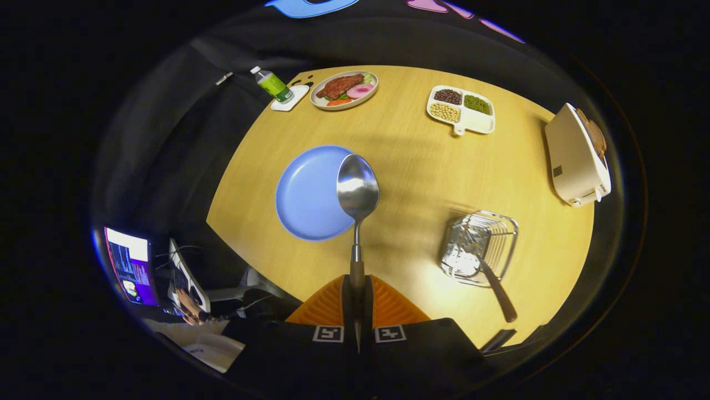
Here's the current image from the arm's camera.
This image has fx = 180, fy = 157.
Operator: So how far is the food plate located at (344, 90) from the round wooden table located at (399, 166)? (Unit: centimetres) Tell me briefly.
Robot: About 30.9 cm, straight-line.
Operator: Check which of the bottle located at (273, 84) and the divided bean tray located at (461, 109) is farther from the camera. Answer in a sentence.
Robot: That would be the bottle.
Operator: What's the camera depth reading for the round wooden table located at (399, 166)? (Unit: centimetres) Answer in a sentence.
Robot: The round wooden table located at (399, 166) sits about 32.7 cm away.
